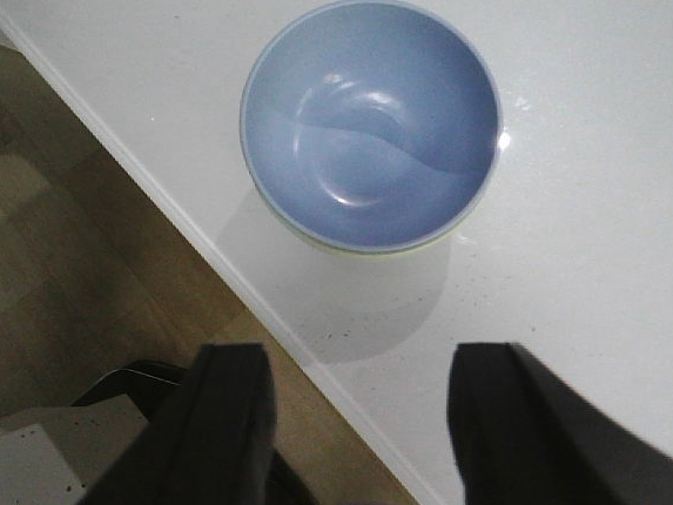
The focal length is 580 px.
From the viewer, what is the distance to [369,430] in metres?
0.318

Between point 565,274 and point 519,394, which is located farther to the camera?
point 565,274

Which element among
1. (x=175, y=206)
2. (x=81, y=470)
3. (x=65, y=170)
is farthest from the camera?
(x=65, y=170)

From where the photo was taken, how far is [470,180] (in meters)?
0.309

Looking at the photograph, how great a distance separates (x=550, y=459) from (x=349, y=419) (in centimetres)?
24.3

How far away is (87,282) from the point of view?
3.732 feet

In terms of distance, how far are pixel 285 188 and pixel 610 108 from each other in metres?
0.225

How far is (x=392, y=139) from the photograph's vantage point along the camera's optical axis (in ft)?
1.156

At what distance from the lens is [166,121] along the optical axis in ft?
1.258

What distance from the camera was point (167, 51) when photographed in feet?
1.318

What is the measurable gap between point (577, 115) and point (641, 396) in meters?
0.178

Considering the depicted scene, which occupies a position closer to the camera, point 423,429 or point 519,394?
point 519,394

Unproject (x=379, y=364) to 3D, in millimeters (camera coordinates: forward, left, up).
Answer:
(328, -25, -63)

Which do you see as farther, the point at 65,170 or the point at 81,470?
the point at 65,170

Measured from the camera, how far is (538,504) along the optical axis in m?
0.079

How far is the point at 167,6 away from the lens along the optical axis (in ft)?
1.359

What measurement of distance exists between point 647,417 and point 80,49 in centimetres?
42.4

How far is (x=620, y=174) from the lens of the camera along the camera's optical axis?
0.361 m

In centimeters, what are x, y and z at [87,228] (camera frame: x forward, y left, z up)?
(117.5, 49.8, 4.9)

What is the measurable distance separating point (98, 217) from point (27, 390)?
34.5 centimetres

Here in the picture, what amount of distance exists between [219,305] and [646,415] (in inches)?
34.97

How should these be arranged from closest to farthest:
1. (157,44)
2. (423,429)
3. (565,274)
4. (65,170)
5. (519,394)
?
(519,394)
(423,429)
(565,274)
(157,44)
(65,170)

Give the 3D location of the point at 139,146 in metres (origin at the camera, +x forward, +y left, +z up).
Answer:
(0.379, 0.129, 0.069)
